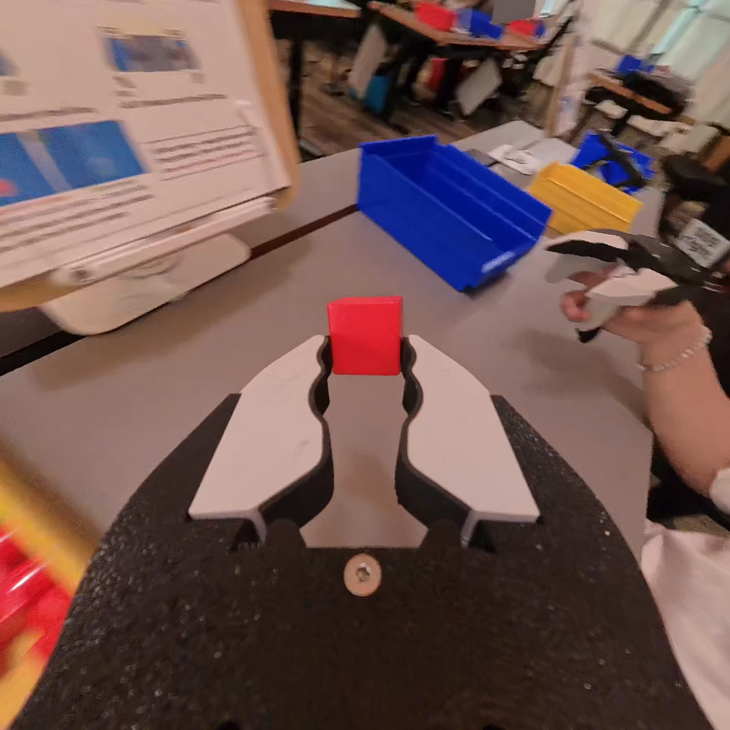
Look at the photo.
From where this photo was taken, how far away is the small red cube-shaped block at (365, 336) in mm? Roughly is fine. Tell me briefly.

Estimated at 126 mm.

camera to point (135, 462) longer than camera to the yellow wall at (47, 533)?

Yep.

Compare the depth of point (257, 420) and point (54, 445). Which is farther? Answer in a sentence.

It would be point (54, 445).

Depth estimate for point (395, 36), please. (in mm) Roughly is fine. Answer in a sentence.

The camera is 2667 mm from point (395, 36).

